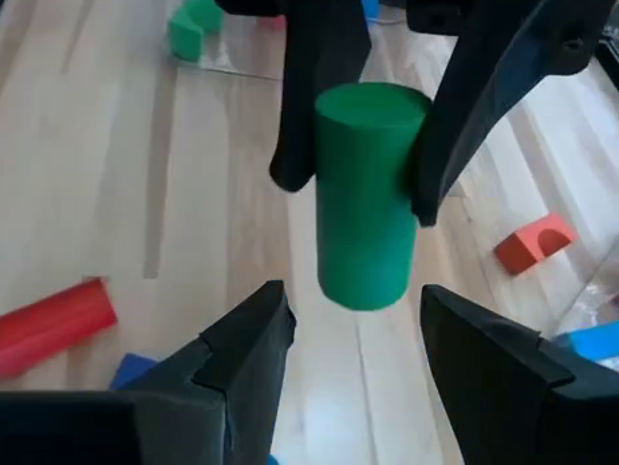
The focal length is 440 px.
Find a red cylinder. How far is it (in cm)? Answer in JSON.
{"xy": [31, 333], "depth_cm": 21.6}
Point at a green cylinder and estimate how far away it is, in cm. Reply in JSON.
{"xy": [370, 114], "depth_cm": 10.5}
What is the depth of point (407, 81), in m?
0.469
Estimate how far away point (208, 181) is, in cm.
32.7
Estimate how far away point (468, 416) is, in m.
0.082
